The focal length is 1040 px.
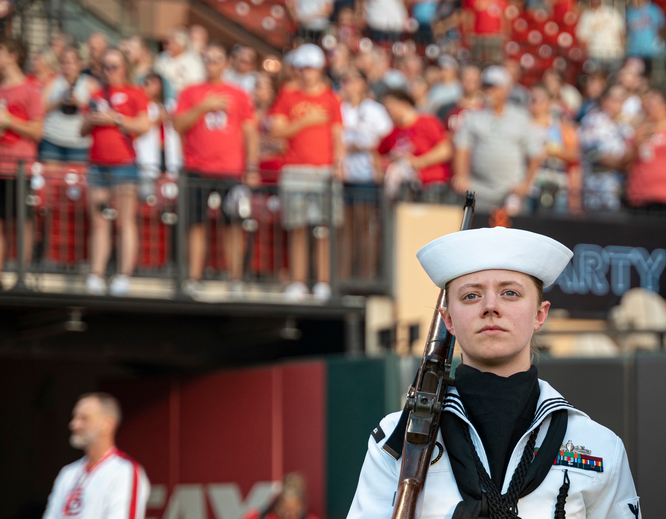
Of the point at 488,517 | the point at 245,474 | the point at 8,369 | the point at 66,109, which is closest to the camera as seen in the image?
the point at 488,517

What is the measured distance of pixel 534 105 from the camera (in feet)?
37.8

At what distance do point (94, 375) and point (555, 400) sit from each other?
11824 millimetres

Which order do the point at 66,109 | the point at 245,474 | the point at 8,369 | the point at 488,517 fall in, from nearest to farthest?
the point at 488,517 → the point at 66,109 → the point at 245,474 → the point at 8,369

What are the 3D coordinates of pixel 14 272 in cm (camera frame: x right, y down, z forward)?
(-276, 11, 905)

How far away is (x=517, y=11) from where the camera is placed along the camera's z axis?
60.1 feet

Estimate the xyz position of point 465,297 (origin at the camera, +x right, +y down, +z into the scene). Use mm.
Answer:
(351, 102, 2771)

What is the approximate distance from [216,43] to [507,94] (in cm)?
374

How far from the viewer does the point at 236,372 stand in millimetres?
11414

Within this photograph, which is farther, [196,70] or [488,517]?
[196,70]

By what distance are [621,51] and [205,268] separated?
927 centimetres

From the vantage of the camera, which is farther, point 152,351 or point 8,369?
point 8,369

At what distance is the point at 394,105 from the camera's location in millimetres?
10109

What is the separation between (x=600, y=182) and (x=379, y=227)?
275cm

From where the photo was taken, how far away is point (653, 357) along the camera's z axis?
25.2 ft

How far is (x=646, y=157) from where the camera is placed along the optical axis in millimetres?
10875

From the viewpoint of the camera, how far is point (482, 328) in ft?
8.81

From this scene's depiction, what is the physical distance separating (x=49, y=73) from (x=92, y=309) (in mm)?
2191

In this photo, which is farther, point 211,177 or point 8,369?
point 8,369

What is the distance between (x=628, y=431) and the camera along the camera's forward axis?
24.7ft

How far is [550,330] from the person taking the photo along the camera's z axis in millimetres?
9094

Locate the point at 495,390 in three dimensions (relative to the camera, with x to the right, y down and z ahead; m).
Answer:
(0.42, 0.34, 2.71)

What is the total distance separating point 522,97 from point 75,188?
17.8 feet
